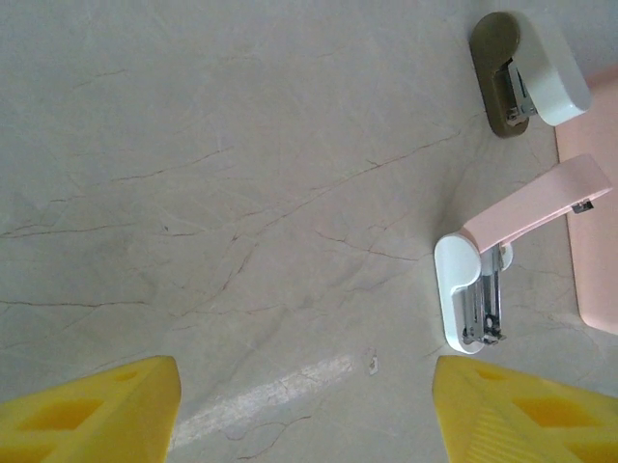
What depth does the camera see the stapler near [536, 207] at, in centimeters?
around 14.5 centimeters

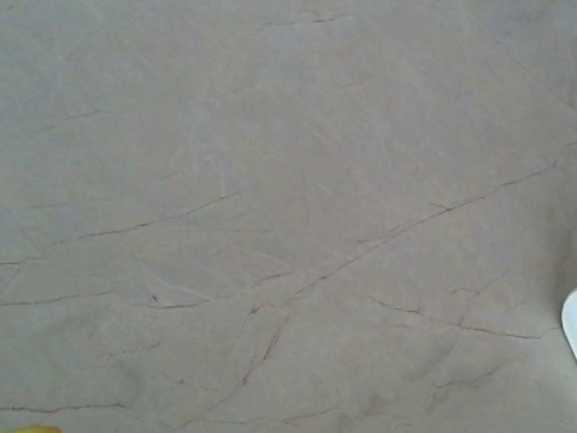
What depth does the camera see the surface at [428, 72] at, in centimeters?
around 20.6 centimeters

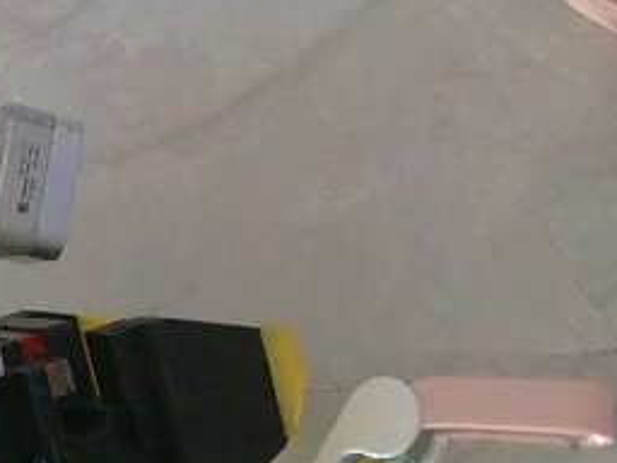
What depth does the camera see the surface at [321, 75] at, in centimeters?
around 42.0 centimeters

